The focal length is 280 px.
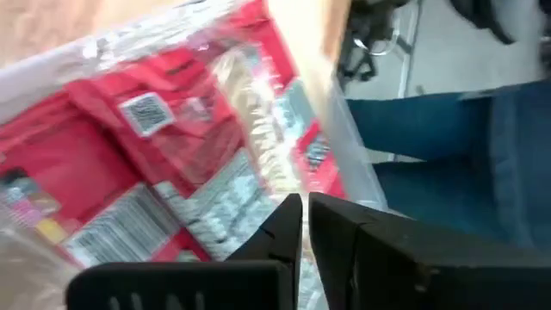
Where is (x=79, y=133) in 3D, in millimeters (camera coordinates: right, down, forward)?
(-89, -11, 123)

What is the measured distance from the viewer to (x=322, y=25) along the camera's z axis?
0.293 m

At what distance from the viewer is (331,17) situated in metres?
0.301

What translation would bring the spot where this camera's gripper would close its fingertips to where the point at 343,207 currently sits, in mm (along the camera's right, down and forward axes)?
(9, -4, -27)

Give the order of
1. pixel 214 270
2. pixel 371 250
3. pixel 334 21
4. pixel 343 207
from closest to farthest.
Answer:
pixel 214 270
pixel 371 250
pixel 343 207
pixel 334 21

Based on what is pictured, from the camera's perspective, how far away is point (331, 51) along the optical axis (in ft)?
0.987

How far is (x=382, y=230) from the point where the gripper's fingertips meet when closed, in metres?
0.053

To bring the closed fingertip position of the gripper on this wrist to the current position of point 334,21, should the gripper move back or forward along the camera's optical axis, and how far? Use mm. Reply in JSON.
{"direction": "forward", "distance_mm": 194}

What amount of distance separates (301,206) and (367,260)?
0.039 meters

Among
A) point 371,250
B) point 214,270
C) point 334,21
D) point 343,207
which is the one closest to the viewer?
point 214,270

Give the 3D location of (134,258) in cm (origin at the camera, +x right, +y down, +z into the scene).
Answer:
(-7.0, 4.9, 13.4)

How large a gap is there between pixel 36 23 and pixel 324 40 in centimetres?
23.7

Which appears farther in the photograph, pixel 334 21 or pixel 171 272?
pixel 334 21

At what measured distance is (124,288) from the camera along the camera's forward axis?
0.118ft

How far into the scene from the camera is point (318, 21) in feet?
0.949

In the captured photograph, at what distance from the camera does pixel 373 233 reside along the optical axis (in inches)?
2.22

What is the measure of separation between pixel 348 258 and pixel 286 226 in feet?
0.060

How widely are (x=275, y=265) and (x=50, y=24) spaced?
0.185 meters

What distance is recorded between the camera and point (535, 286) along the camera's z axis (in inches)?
1.37

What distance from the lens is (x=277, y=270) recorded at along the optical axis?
0.035 meters

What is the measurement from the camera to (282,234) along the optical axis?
0.231 ft

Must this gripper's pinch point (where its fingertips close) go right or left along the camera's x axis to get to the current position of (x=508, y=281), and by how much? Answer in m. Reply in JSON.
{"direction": "right", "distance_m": 0.019}

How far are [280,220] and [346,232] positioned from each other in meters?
0.020

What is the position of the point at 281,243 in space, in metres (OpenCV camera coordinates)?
(0.001, 0.020, 0.066)

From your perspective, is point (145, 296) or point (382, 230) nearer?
point (145, 296)

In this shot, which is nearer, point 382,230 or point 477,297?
point 477,297

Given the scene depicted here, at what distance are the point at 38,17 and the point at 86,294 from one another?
6.81 inches
